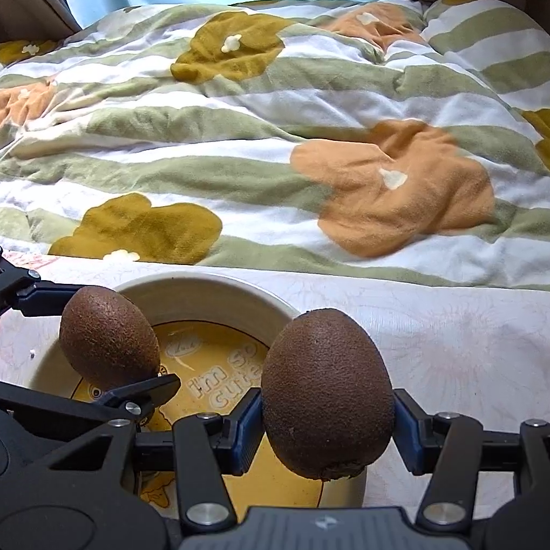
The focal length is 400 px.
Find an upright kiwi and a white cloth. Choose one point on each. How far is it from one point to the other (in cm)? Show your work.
Upright kiwi: at (327, 395), depth ≈ 11.8 cm
White cloth: at (507, 347), depth ≈ 22.8 cm
Difference across the image ≈ 11.1 cm
Depth difference = 22.8 − 11.8 = 11.0 cm
Distance = √(difference across the image² + depth difference²) = √(11.1² + 11.0²) = 15.6 cm
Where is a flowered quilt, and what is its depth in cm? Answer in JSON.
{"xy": [264, 148], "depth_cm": 55.3}
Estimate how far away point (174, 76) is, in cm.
69.1
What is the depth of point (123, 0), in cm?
100.3
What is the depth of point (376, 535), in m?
0.053
